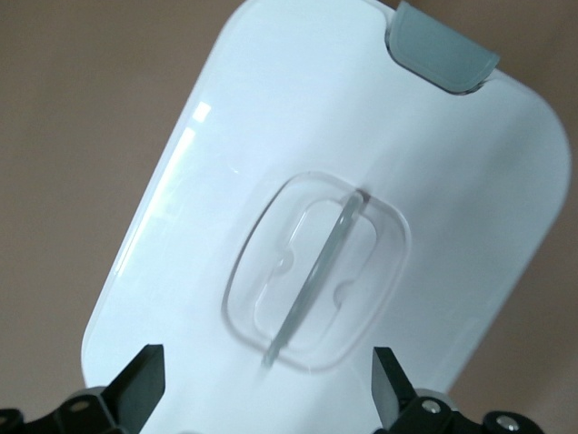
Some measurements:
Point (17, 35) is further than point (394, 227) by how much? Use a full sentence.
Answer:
The distance from the camera to point (17, 35) exceeds that to point (394, 227) by 5.0 in.
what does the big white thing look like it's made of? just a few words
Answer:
smooth, glossy plastic
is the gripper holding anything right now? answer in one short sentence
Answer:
no, the black fingers are open with nothing held between them.
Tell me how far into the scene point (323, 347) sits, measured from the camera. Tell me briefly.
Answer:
Measured from the camera, point (323, 347) is 9.5 in away.
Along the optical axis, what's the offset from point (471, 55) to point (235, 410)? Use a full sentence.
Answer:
In this image, point (235, 410) is behind point (471, 55) by roughly 1.7 in.
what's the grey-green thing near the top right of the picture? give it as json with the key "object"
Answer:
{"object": "latch or clip on the edge of the lid"}
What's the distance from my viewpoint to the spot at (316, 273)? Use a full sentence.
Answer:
The distance from the camera to the spot at (316, 273) is 9.2 in.
